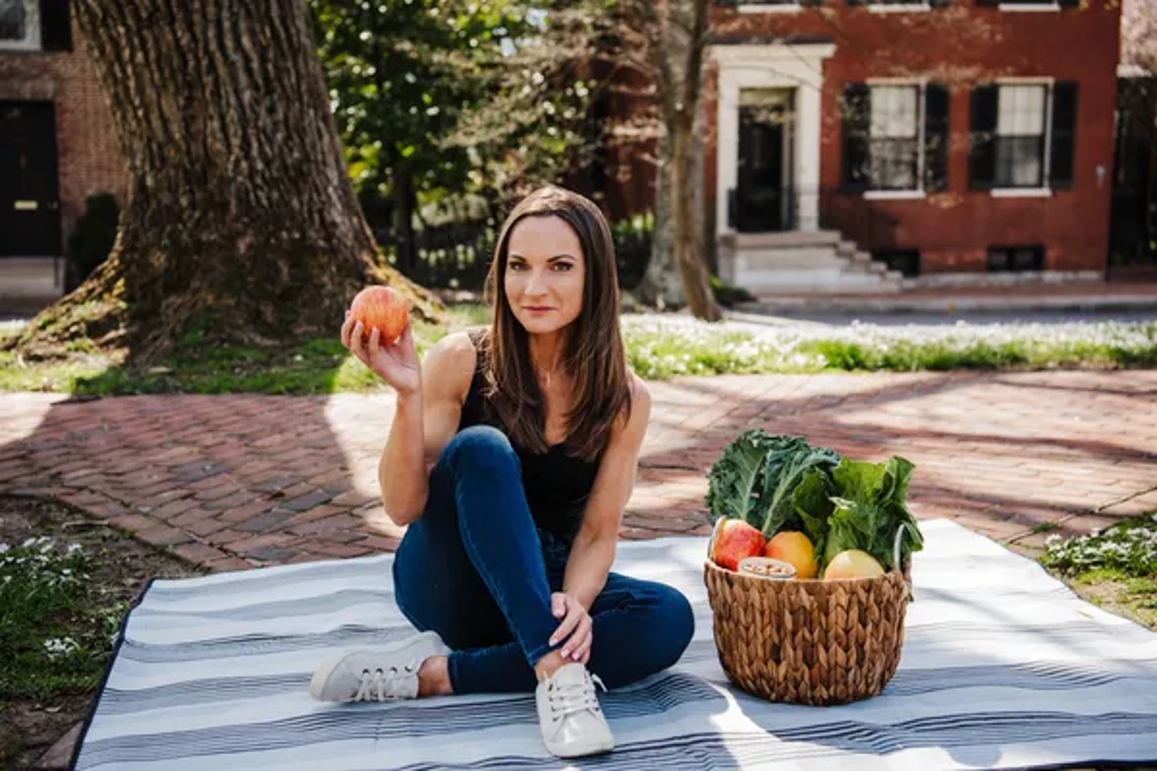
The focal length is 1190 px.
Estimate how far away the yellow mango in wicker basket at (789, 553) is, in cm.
277.0
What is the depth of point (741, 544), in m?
2.760
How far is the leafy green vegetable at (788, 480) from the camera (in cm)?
287.3
